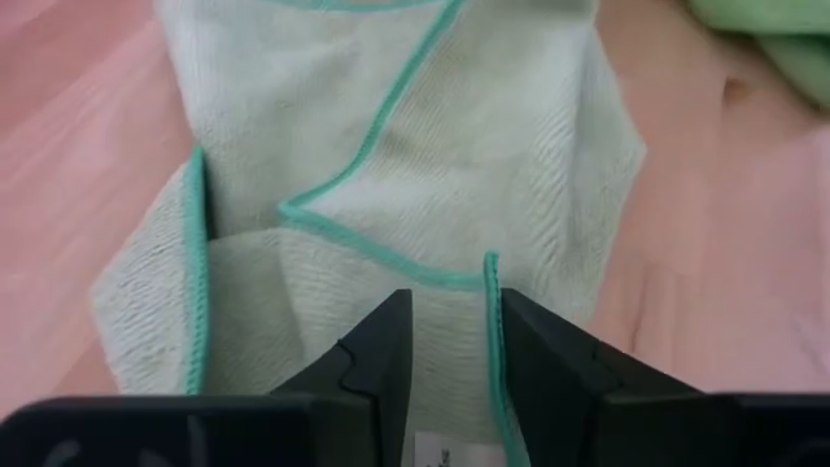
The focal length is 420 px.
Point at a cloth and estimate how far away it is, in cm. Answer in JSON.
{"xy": [280, 88], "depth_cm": 16.9}
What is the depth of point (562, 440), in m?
0.071
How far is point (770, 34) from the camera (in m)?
0.222
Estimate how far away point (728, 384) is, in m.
0.146
